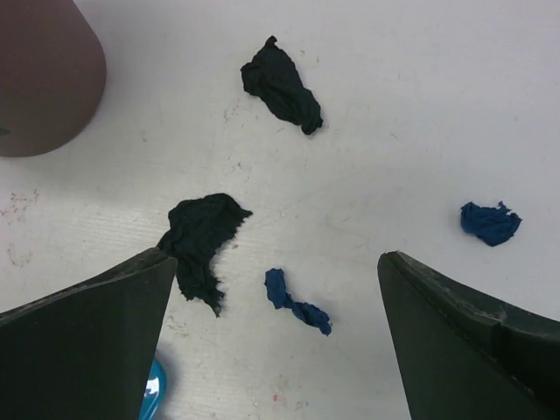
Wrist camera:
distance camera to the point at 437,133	14 inches.
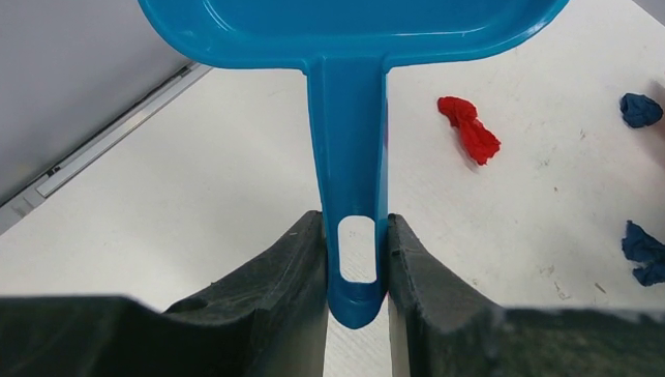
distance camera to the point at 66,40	12 inches.
